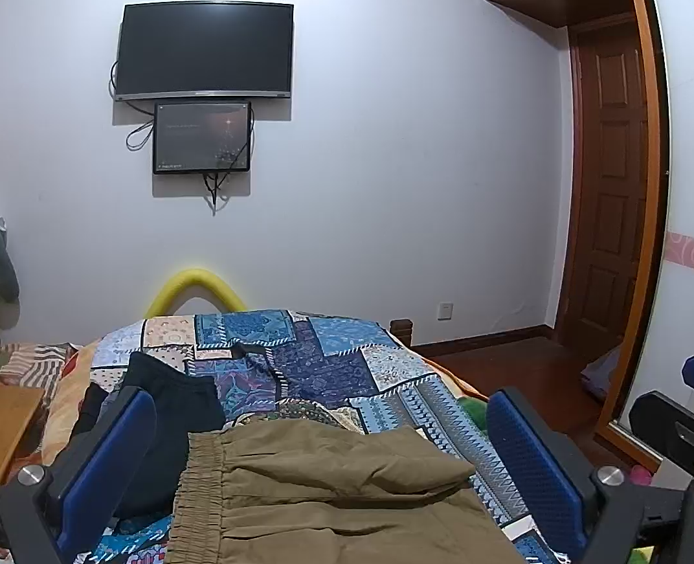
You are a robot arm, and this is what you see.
can see the yellow tube: YES.
pixel of the khaki pants: (339, 521)
dark garment pixel: (171, 424)
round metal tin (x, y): Not in frame.
camera depth of the bed @ (384, 372): 81 cm.
